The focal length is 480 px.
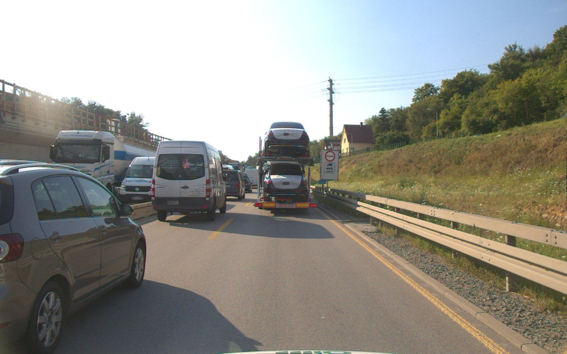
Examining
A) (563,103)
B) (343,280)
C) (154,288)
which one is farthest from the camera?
(563,103)

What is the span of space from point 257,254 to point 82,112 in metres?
32.9

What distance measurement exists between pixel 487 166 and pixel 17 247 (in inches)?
1707

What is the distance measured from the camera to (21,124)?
2886 cm

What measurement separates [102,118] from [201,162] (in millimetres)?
30638

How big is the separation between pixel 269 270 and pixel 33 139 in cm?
2864

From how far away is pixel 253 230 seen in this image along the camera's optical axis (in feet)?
44.8

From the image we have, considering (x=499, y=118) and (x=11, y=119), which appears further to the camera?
(x=499, y=118)

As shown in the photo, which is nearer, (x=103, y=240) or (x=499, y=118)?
(x=103, y=240)

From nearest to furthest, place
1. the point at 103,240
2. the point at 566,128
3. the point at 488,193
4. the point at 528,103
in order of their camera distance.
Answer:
the point at 103,240 → the point at 488,193 → the point at 566,128 → the point at 528,103

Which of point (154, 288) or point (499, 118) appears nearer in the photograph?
point (154, 288)

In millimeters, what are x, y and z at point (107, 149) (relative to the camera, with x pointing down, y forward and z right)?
(-1192, 24425, -9280)

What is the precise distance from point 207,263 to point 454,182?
3376cm

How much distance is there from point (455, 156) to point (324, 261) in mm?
42063

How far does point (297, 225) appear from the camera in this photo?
15.3 m

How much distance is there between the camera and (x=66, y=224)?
14.4ft

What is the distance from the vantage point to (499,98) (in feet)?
233

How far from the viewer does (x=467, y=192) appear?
3129cm

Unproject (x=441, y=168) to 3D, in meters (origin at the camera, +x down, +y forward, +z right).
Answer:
(-0.54, 48.93, 15.71)

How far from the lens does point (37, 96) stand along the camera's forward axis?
1209 inches

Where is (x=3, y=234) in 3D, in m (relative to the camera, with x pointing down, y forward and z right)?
(0.41, 3.42, -2.04)

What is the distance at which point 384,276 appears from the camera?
7427 millimetres

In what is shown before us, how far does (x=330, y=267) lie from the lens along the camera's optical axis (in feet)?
27.0
